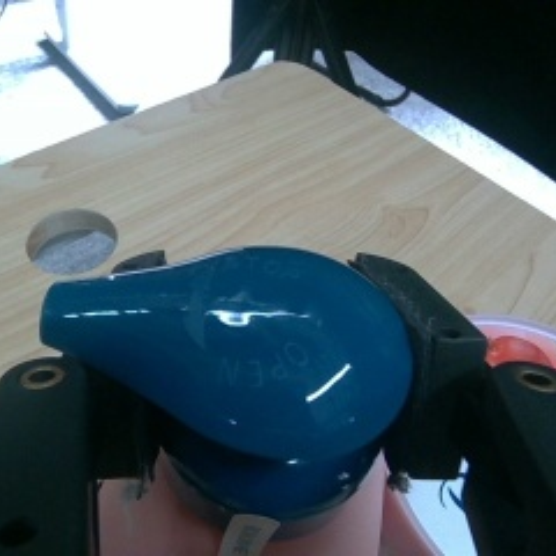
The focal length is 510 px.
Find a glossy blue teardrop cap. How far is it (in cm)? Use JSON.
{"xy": [249, 334], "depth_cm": 7.0}
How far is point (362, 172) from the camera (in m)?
0.332
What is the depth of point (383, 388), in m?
0.070
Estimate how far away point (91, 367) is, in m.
0.076
